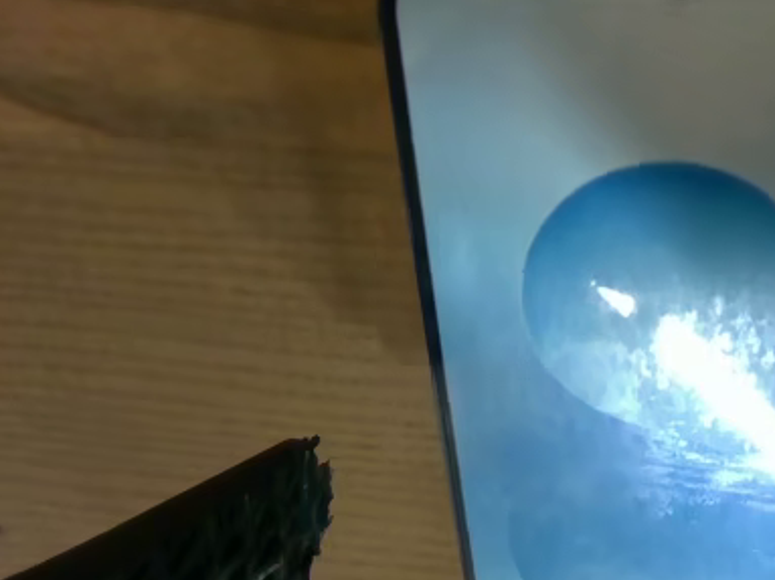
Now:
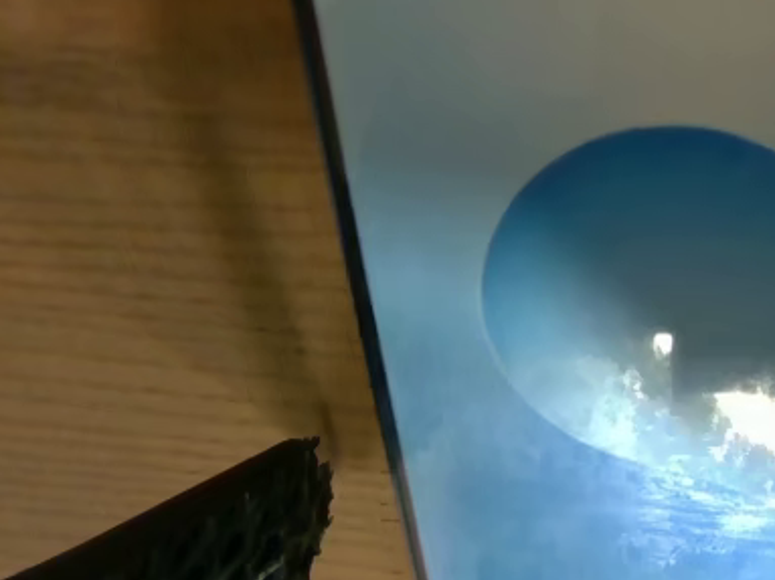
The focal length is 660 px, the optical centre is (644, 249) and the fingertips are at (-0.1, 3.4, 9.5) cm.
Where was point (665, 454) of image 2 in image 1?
[664, 420]
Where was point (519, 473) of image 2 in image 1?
[545, 435]
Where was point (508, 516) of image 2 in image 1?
[536, 472]
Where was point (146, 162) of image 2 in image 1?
[256, 185]
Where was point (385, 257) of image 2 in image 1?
[448, 264]
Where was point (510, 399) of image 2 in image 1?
[541, 374]
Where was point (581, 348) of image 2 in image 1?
[598, 333]
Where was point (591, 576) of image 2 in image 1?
[603, 525]
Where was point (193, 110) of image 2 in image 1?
[300, 145]
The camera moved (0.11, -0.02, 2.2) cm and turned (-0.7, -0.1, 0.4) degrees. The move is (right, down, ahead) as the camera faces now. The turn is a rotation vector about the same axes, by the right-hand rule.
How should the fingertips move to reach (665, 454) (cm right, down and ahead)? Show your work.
In image 1: (664, 420)
Lens distortion: small
With the camera's turn undone = (664, 420) rotated by (0.7, 0.1, -0.4) degrees = (666, 411)
Disparity in y = 411 - 454 = -43 px
Pixels from centre = 411 - 249 = 162 px
Depth = (focal length * move down - pixels from centre * move ahead) / disparity = (660 * (-0.02) - 162 * 2.2) / (-43) = (-13.2 - 356.4) / (-43) = -369.6 / (-43) = 8.6 cm
Right of the camera = (x - centre x) * depth / focal length = (665 - 644) * 8.6 / 660 = 0.3 cm
Down from the camera = (y - centre y) * depth / focal length = (454 - 249) * 8.6 / 660 = 2.7 cm
From the fingertips = (right, down, depth) - fingertips = (0.3, 2.7, 8.6) - (-0.1, 3.4, 9.5) = (0.4, -0.7, -0.9) cm
Between the fingers? maybe
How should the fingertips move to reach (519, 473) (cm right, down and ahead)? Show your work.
In image 1: (545, 435)
Lens distortion: small
With the camera's turn undone = (545, 435) rotated by (0.7, 0.1, -0.4) degrees = (548, 427)
Disparity in y = 427 - 473 = -46 px
Pixels from centre = 427 - 249 = 178 px
Depth = (focal length * move down - pixels from centre * move ahead) / disparity = (660 * (-0.02) - 178 * 2.2) / (-46) = (-13.2 - 391.6) / (-46) = -404.8 / (-46) = 8.8 cm
Right of the camera = (x - centre x) * depth / focal length = (519 - 644) * 8.8 / 660 = -1.7 cm
Down from the camera = (y - centre y) * depth / focal length = (473 - 249) * 8.8 / 660 = 3.0 cm
From the fingertips = (right, down, depth) - fingertips = (-1.7, 3.0, 8.8) - (-0.1, 3.4, 9.5) = (-1.6, -0.4, -0.7) cm
Between the fingers? yes
